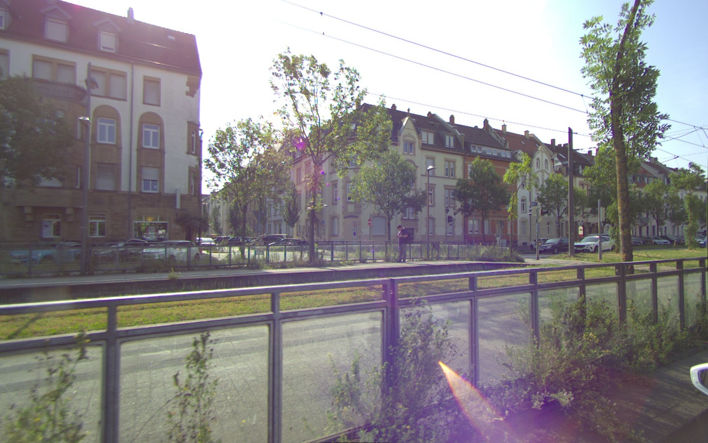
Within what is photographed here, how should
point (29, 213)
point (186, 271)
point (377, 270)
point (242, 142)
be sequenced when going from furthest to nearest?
point (29, 213) > point (242, 142) > point (377, 270) > point (186, 271)

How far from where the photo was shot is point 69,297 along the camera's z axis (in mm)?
8344

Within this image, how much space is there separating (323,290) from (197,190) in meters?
32.1

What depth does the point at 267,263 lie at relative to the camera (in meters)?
14.1

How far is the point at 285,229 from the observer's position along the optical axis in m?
56.5

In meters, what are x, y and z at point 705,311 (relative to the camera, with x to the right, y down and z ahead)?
(4.36, 1.04, 4.53)

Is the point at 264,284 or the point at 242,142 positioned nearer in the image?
the point at 264,284

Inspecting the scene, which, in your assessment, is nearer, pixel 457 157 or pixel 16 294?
pixel 16 294

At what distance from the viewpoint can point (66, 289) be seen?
876cm

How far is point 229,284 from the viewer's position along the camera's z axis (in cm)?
1050

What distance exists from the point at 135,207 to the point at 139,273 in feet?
71.8

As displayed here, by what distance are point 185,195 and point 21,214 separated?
10648 millimetres

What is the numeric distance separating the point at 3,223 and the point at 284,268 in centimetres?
2564

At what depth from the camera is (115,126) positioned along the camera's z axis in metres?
28.6

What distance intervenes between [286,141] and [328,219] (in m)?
27.9

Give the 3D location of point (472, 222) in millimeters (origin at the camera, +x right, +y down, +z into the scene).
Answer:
(15456, -199, 48676)

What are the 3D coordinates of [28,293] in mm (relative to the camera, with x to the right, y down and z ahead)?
(-7615, 1542, 8422)

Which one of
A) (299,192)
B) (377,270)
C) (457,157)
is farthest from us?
(299,192)

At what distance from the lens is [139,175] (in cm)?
2946

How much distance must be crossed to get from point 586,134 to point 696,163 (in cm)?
3891

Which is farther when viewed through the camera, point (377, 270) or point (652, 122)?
point (377, 270)

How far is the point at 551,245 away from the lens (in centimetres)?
3174

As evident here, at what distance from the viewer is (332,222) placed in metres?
42.6
